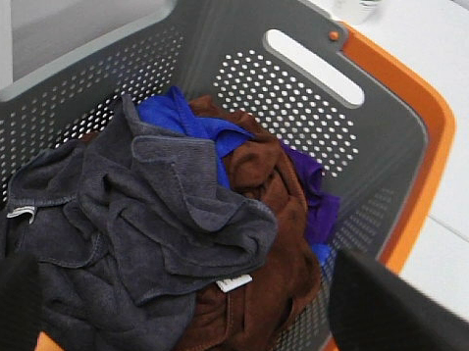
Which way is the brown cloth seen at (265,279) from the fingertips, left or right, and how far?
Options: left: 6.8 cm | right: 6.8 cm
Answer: right: 6.8 cm
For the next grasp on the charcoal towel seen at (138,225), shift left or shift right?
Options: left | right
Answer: left
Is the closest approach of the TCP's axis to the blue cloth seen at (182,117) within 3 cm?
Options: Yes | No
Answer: No
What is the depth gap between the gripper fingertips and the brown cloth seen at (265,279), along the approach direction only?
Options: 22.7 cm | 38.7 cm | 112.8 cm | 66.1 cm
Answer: 22.7 cm
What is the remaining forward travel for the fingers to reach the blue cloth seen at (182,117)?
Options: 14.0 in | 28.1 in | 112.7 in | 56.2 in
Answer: 14.0 in
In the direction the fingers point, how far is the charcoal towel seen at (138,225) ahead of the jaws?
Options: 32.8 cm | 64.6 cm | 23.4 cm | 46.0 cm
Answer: 23.4 cm
